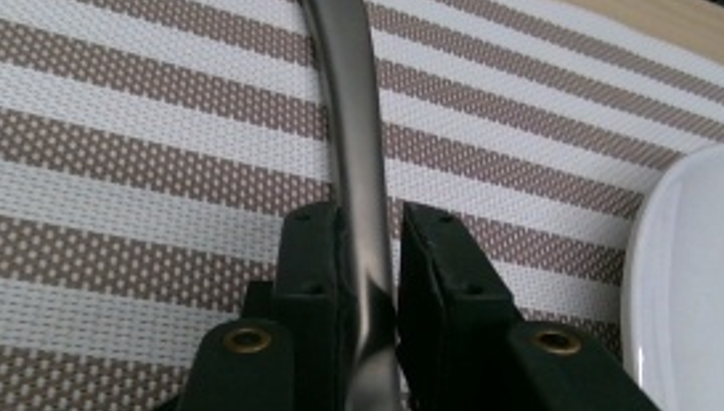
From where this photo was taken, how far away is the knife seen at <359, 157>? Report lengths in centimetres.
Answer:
~11.8 cm
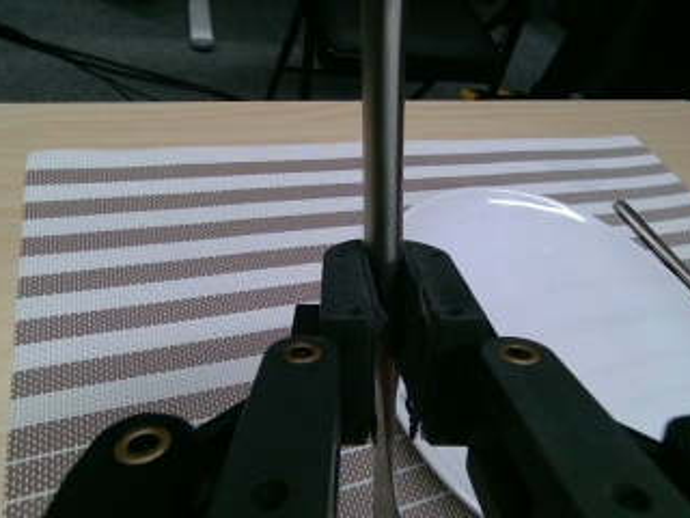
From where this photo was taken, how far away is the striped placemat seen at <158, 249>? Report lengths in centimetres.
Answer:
~22.8 cm
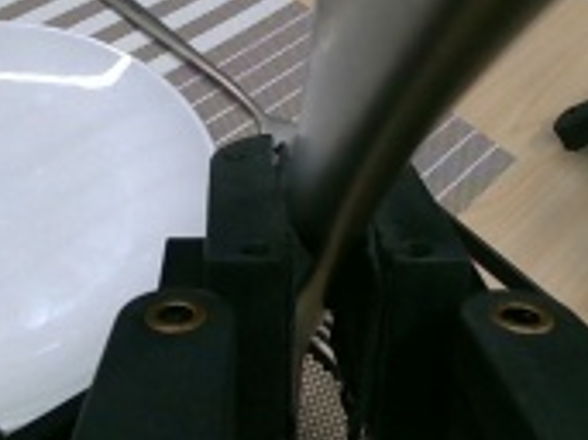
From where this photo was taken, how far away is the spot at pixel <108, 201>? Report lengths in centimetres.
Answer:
~31.3 cm
